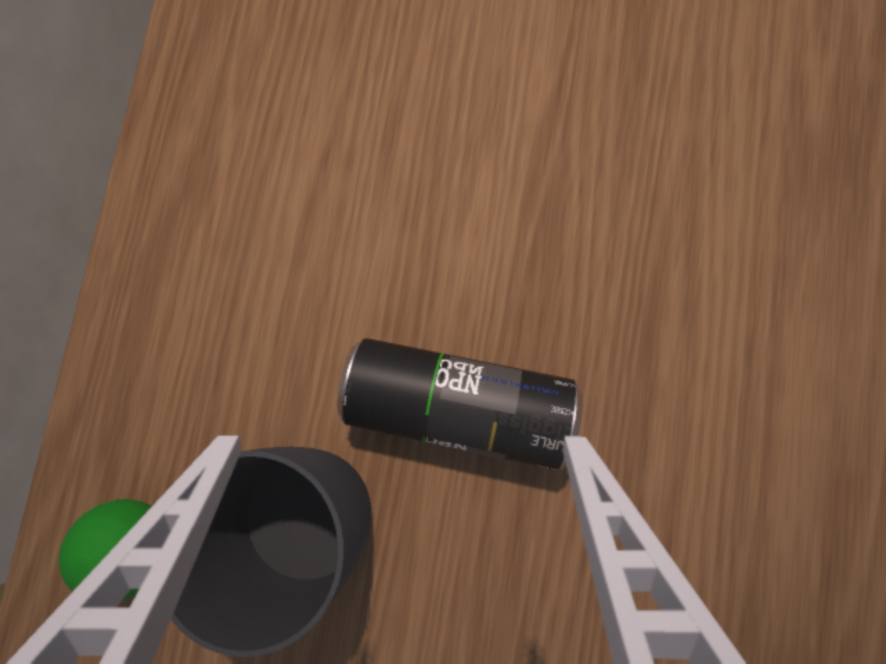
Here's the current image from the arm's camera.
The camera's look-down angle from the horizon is 81 deg.
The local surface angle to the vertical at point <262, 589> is 5 deg.
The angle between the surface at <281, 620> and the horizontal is 89 deg.
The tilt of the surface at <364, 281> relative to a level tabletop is 0 deg.
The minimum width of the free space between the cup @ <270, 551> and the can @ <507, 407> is 0.020 m.
